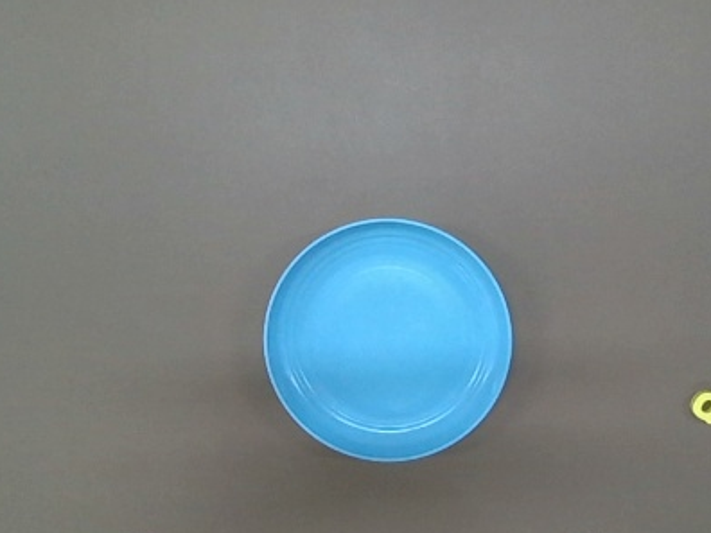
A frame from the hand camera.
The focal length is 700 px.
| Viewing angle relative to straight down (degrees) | 7 |
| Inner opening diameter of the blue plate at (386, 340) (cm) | 18.6 |
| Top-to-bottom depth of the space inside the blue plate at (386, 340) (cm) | 1.9 |
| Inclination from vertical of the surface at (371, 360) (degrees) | 88 |
